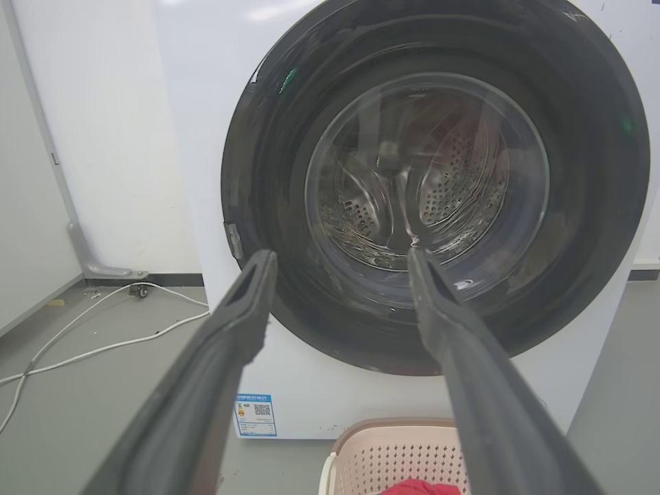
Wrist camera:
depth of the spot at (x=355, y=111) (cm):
39.2
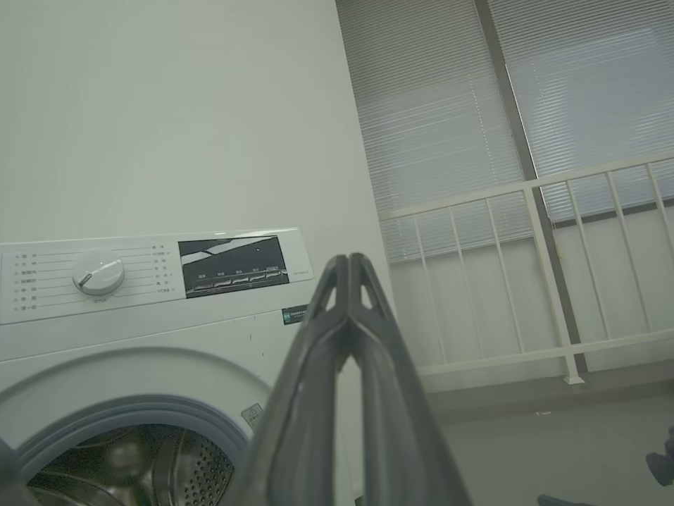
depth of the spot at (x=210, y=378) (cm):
49.1
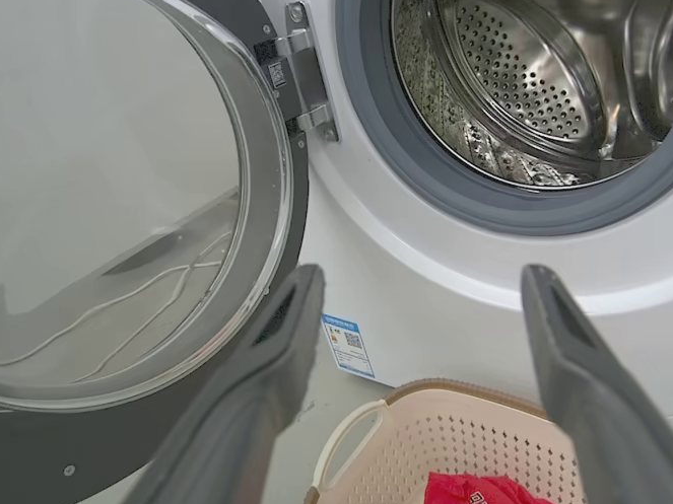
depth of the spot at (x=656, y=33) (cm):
60.9
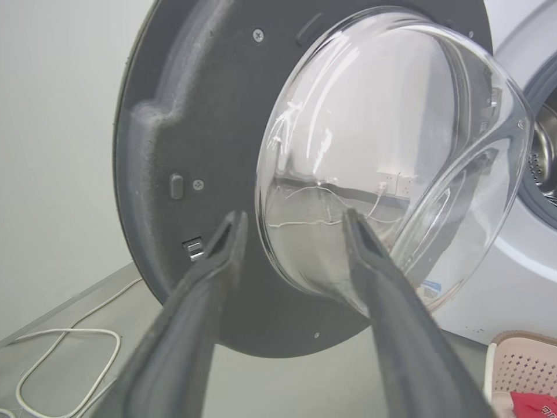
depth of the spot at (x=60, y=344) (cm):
76.5
